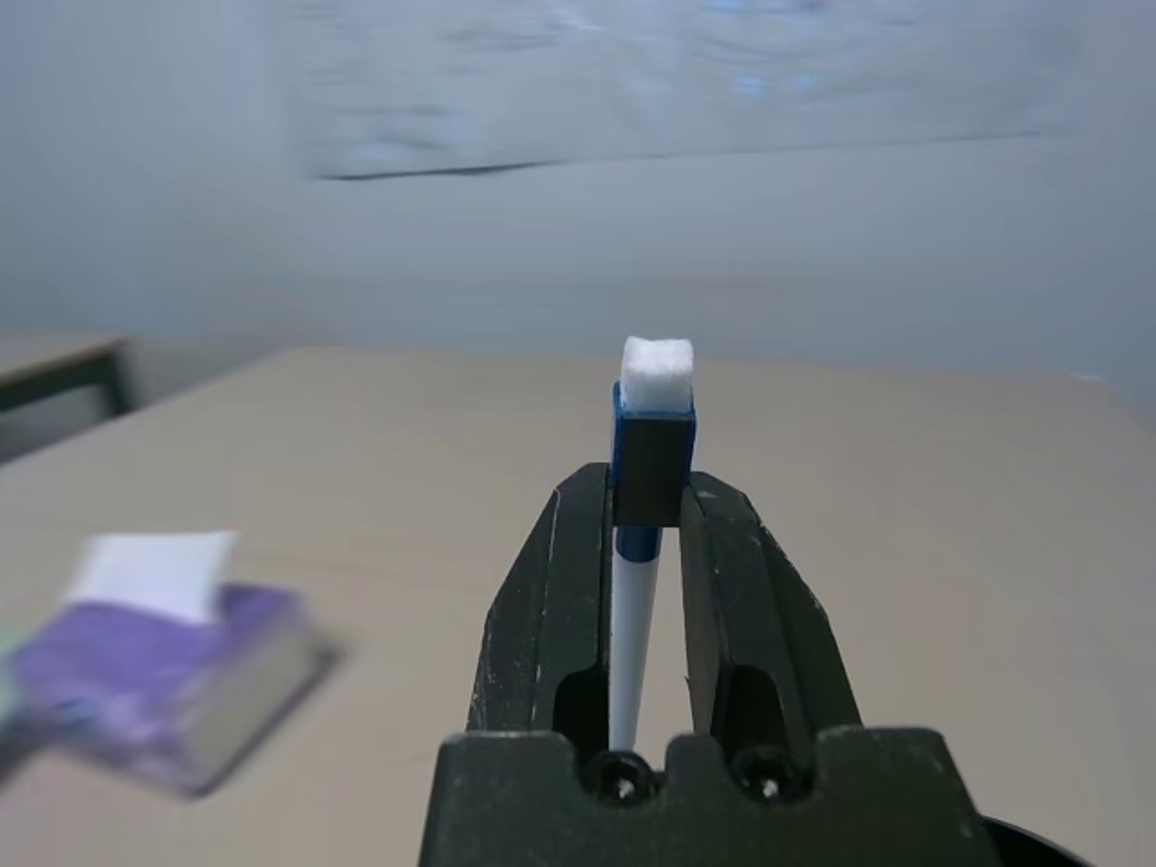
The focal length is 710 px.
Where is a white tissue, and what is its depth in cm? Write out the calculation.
Location: (656, 365)
Opposite edges: (654, 410), (658, 339)
Size in the image = sqrt((658 - 654)**2 + (410 - 339)**2) = 71 px
Physical size ~ 1.2 cm
Depth = focal length * physical size / size in the image = 710 * 1.2 / 71 = 12.0 cm
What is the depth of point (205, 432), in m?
0.860
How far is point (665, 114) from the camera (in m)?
1.309
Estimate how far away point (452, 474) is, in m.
0.699
